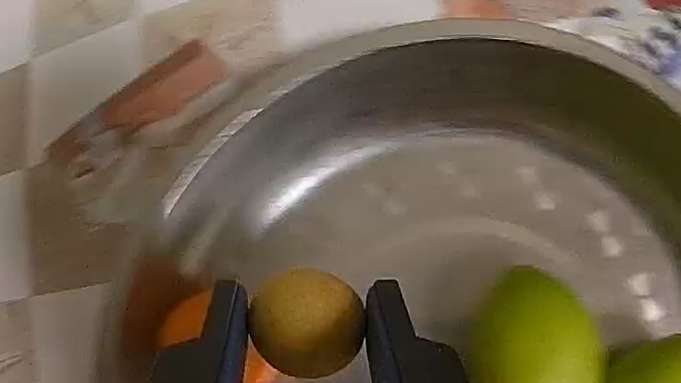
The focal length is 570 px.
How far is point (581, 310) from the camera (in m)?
0.15
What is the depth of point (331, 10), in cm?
23.5
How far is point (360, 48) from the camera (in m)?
0.19
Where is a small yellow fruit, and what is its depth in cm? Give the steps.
Pixel: (304, 311)
Edges: (306, 268), (306, 377)
Span in the image = 377 - 268 = 109 px
Actual span ≈ 2.4 cm
Depth = focal length × actual span / span in the image = 570 × 2.4 / 109 = 12.6 cm
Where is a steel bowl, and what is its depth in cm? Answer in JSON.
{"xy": [433, 156], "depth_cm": 20.0}
